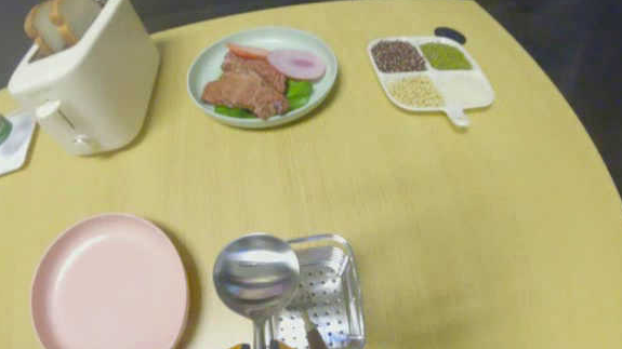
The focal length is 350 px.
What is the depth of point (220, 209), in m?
0.39
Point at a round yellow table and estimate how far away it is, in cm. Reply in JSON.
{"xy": [484, 238], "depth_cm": 32.4}
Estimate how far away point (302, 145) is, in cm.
40.8
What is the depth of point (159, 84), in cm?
50.0
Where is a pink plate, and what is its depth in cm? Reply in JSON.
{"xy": [108, 295], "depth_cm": 35.6}
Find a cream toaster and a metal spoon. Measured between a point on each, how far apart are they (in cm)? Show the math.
Cream toaster: at (89, 76), depth ≈ 32.7 cm
Metal spoon: at (256, 277), depth ≈ 16.4 cm
Gap across the image ≈ 27.5 cm
Depth gap = 32.7 − 16.4 = 16.3 cm
Total distance = √(gap across the image² + depth gap²) = √(27.5² + 16.3²) = 32.0 cm
